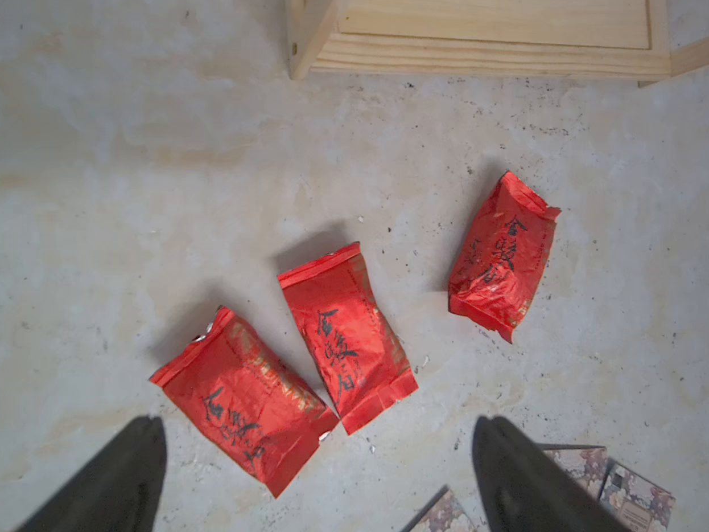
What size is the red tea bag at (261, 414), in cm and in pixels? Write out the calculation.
Physical span ~ 9.1 cm
Opposite edges: (190, 343), (307, 460)
Apparent span = sqrt((307 - 190)**2 + (460 - 343)**2) = 165 px
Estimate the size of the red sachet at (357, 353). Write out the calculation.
Physical span ~ 9.7 cm
Opposite edges: (317, 259), (382, 411)
Apparent span = sqrt((382 - 317)**2 + (411 - 259)**2) = 165 px
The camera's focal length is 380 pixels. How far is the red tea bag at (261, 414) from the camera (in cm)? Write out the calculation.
Distance from the camera = focal length * physical span / apparent span = 380 * 9.1 / 165 = 21.0 cm
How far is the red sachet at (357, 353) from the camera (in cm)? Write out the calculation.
Distance from the camera = focal length * physical span / apparent span = 380 * 9.7 / 165 = 22.3 cm
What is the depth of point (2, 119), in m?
0.203
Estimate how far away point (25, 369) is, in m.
0.203
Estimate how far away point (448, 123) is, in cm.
27.2
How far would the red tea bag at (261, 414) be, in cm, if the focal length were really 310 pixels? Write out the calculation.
Distance from the camera = focal length * physical span / apparent span = 310 * 9.1 / 165 = 17.1 cm
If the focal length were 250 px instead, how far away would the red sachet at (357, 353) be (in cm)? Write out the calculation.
Distance from the camera = focal length * physical span / apparent span = 250 * 9.7 / 165 = 14.7 cm
